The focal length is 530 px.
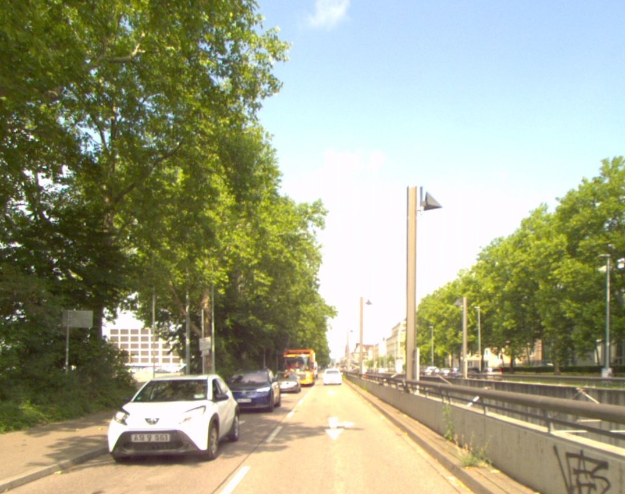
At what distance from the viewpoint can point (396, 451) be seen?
9960 mm

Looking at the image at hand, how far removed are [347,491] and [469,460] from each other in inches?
79.0

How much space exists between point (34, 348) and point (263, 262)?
889 inches

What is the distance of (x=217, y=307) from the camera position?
135 ft

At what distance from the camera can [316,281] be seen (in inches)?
2576

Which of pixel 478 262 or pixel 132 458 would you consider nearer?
pixel 132 458

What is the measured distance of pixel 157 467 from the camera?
8.76 m

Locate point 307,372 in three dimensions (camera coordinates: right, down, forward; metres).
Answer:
(-0.38, 10.48, 43.53)

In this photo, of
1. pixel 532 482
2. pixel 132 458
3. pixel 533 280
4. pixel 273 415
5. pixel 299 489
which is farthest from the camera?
pixel 533 280

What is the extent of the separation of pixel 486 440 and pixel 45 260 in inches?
615

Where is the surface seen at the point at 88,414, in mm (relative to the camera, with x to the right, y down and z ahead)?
(-6984, 5169, 16002)

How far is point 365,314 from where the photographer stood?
38.4 metres

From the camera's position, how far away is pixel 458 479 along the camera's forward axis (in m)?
6.64

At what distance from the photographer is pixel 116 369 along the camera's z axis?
20.1 metres

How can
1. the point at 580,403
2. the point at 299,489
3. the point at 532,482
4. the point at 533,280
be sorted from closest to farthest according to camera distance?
the point at 532,482 → the point at 299,489 → the point at 580,403 → the point at 533,280

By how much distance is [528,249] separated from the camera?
57.3 meters

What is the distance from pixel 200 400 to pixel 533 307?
5307 cm

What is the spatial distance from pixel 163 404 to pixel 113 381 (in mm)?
10128

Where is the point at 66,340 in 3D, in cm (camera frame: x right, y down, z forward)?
(-724, 275, 1563)

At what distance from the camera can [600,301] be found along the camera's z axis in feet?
139

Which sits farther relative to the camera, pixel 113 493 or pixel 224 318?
pixel 224 318

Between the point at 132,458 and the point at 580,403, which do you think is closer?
the point at 132,458

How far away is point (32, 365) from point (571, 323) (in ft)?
128
